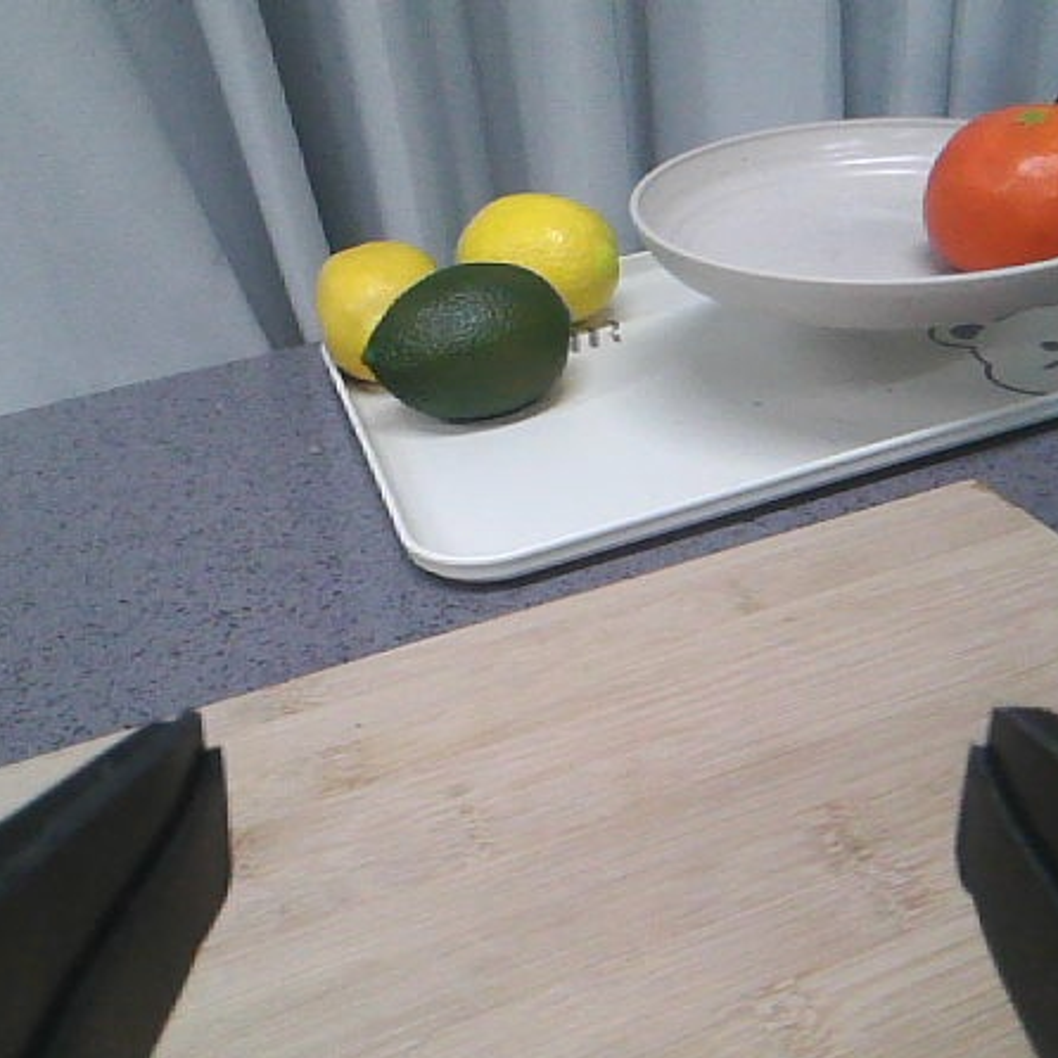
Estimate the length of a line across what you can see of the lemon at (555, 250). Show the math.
Physical size ≈ 7.3 cm
Opposite edges: (482, 211), (616, 282)
Size in the image = √((616 - 482)² + (282 - 211)²) = 152 px
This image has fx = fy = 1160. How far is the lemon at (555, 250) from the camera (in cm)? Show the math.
Distance from the camera = focal length × physical size / size in the image = 1160 × 7.3 / 152 = 55.7 cm
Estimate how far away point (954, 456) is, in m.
0.43
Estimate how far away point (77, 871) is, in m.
0.08
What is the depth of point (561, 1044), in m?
0.22
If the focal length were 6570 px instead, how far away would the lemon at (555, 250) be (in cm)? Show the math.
Distance from the camera = focal length × physical size / size in the image = 6570 × 7.3 / 152 = 315.5 cm
